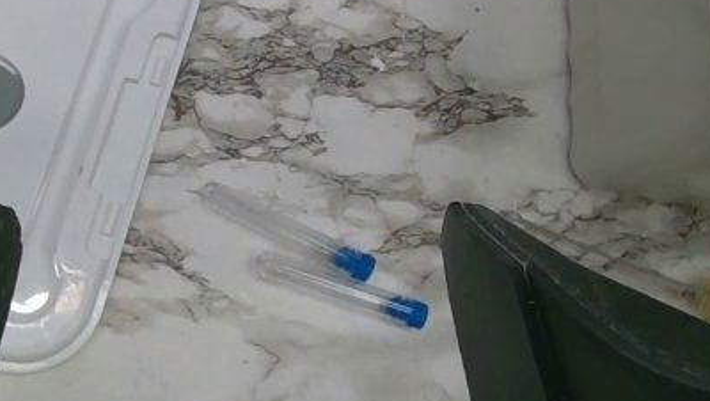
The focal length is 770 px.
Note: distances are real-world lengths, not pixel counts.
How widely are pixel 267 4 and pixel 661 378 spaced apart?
1.125ft

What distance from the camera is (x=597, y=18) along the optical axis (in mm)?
412

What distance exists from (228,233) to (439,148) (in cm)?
12.0

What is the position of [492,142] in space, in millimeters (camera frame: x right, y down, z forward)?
(71, -32, 417)

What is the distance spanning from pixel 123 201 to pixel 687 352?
11.25 inches

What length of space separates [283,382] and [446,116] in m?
0.16

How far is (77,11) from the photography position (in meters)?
0.34

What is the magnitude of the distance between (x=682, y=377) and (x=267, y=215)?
30.0 centimetres

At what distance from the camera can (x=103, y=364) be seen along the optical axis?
32.9 centimetres

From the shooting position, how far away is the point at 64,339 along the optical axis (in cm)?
32.0

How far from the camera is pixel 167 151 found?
1.171 feet

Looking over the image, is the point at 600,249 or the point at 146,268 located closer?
the point at 146,268

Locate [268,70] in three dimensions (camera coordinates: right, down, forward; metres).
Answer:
(-0.044, -0.066, 0.382)

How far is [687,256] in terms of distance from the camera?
443 mm

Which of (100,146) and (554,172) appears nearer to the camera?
(100,146)

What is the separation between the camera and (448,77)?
416 millimetres

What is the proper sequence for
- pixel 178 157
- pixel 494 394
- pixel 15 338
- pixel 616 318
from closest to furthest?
pixel 616 318 → pixel 494 394 → pixel 15 338 → pixel 178 157

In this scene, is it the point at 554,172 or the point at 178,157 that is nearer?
the point at 178,157

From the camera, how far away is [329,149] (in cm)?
38.4

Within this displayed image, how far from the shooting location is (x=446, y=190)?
402mm

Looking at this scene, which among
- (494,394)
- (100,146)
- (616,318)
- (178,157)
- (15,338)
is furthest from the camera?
(178,157)

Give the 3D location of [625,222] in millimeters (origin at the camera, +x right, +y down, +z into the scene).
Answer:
(144, 11, 435)

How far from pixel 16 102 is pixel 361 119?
167mm
